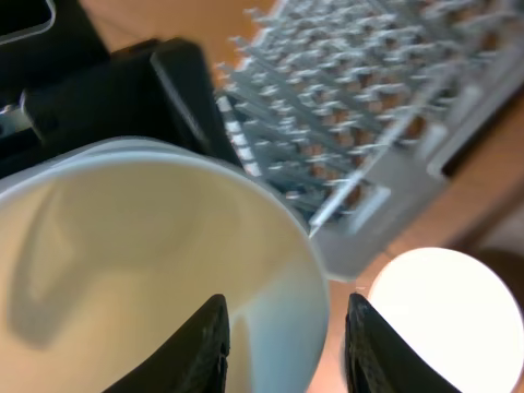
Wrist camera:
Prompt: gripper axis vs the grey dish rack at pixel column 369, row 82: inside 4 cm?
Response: No

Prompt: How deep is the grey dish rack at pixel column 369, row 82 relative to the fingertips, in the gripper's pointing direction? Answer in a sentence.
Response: The axial distance from the jaws to the grey dish rack at pixel column 369, row 82 is 396 mm.

